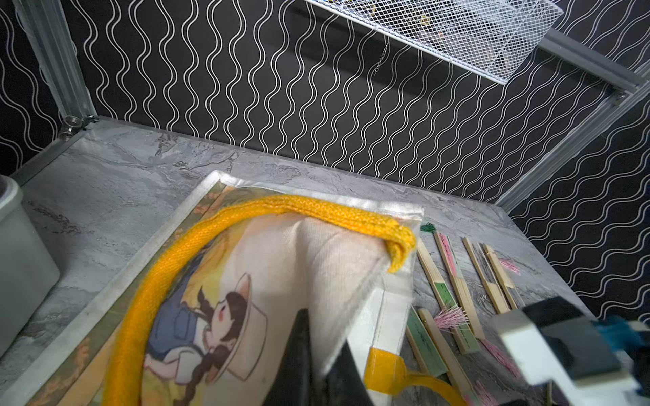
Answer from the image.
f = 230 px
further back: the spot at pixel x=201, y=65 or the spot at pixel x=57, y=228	The spot at pixel x=201, y=65.
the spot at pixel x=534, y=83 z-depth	20 inches.
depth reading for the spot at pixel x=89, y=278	11 inches.
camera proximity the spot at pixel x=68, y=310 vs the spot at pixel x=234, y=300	The spot at pixel x=234, y=300.
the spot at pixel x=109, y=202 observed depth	13 inches.
